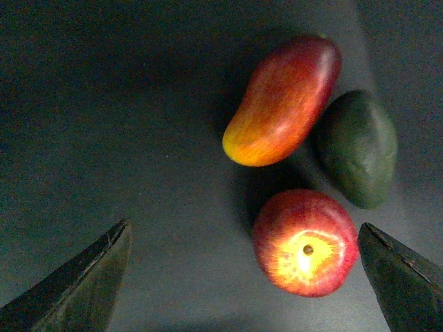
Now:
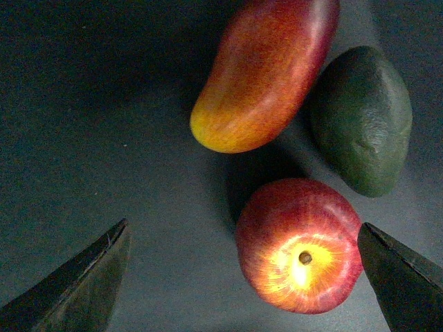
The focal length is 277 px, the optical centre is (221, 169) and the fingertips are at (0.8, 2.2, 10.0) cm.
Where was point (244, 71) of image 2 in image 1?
[267, 104]
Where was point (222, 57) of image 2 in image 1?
[250, 93]
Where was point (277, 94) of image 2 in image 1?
[291, 122]
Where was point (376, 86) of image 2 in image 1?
[367, 121]
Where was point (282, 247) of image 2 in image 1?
[290, 238]
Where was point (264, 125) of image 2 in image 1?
[280, 145]
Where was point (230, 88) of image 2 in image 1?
[255, 116]
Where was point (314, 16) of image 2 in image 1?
[321, 67]
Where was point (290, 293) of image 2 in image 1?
[295, 277]
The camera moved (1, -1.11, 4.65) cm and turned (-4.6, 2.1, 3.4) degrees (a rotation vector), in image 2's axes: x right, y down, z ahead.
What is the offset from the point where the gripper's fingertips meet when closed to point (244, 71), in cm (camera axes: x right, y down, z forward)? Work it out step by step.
Match in image 1: (267, 104)
Lens distortion: small
With the camera's turn undone = (267, 104) rotated by (4.6, -2.1, -3.4) degrees = (253, 78)
Disparity in x = 253 − 244 = 9 px, too small to triangulate
Depth by eye ≈ 14.4 cm
Right of the camera = (x − centre x) × depth ÷ focal length = (244 − 221) × 14.4 ÷ 277 = 1.2 cm
Down from the camera = (y − centre y) × depth ÷ focal length = (71 − 169) × 14.4 ÷ 277 = -5.1 cm
Offset = (right, down, depth) − fingertips = (1.2, -5.1, 14.4) − (0.8, 2.2, 10.0) = (0.4, -7.3, 4.4) cm
Between the fingers? no
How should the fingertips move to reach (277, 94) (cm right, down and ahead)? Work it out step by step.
Match in image 1: (291, 122)
Lens distortion: small
With the camera's turn undone = (291, 122) rotated by (4.6, -2.1, -3.4) degrees = (278, 95)
Disparity in x = 278 − 277 = 1 px, too small to triangulate
Depth by eye ≈ 14.6 cm
Right of the camera = (x − centre x) × depth ÷ focal length = (277 − 221) × 14.6 ÷ 277 = 3.0 cm
Down from the camera = (y − centre y) × depth ÷ focal length = (94 − 169) × 14.6 ÷ 277 = -4.0 cm
Offset = (right, down, depth) − fingertips = (3.0, -4.0, 14.6) − (0.8, 2.2, 10.0) = (2.2, -6.2, 4.6) cm
Between the fingers? no
